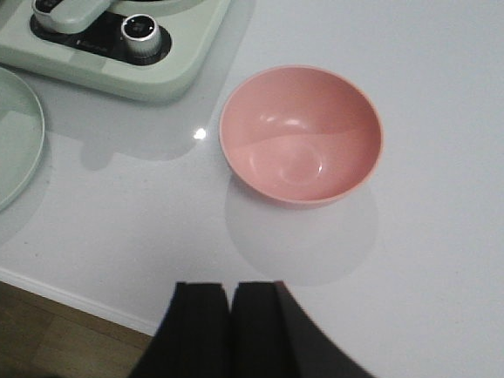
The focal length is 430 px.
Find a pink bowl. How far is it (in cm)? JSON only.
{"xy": [301, 131], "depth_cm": 40.1}
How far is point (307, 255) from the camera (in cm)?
37.0
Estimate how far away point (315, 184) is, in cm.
38.7
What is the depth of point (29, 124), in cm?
41.2
